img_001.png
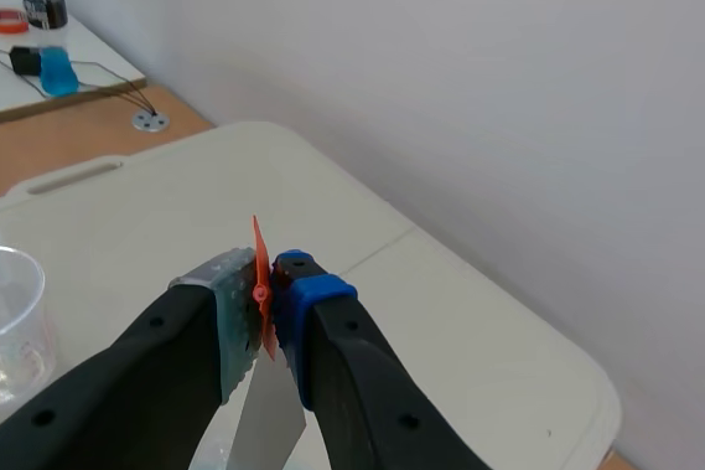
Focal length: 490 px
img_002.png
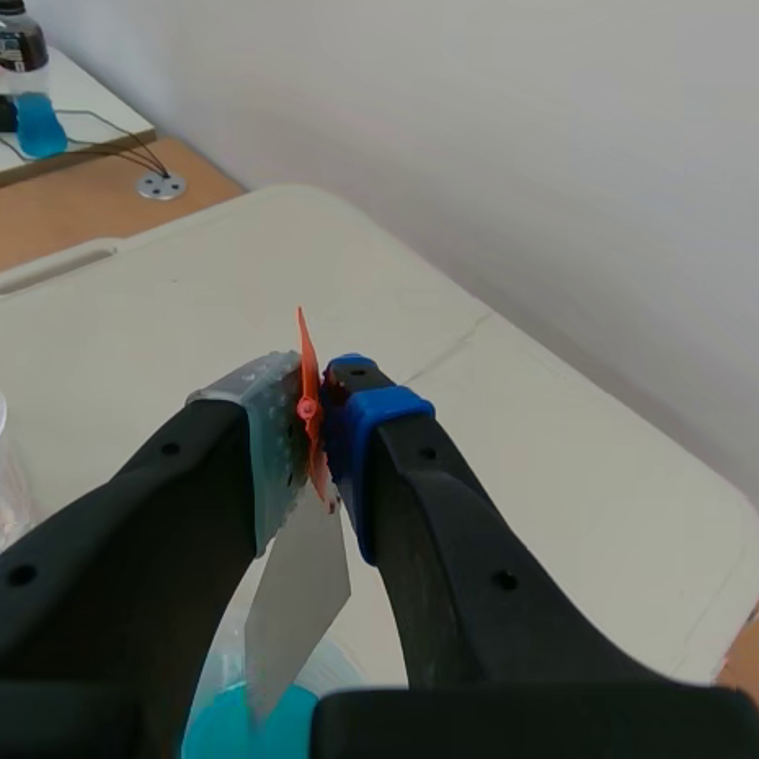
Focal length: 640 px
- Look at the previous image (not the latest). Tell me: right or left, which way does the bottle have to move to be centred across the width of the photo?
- right
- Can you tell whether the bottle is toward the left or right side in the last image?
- left
